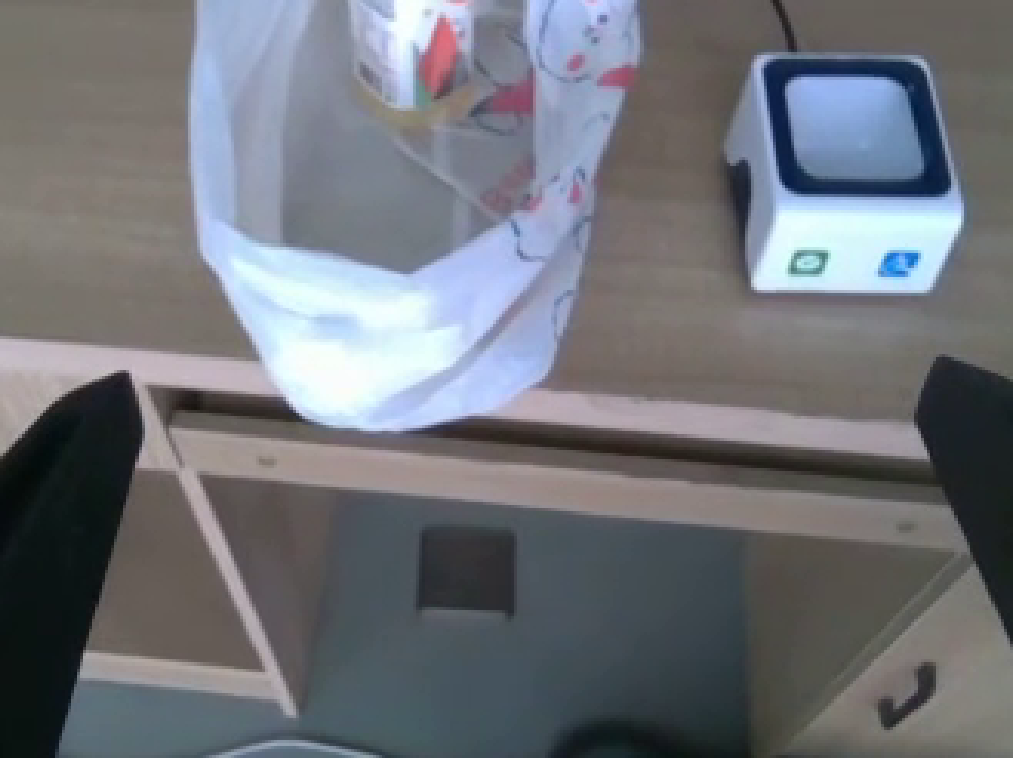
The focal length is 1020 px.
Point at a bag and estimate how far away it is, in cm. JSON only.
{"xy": [392, 241], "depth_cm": 53.3}
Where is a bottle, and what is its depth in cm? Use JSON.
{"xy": [426, 60], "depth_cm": 54.9}
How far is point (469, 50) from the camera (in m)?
0.571
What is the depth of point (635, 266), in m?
0.531
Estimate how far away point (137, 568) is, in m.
1.077
